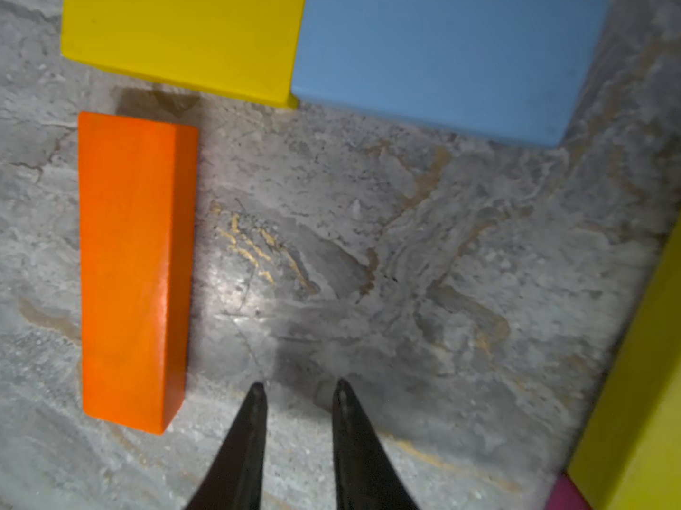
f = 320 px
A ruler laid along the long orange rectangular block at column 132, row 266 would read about 8.8 cm.
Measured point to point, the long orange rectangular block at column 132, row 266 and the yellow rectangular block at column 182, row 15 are 6.2 cm apart.
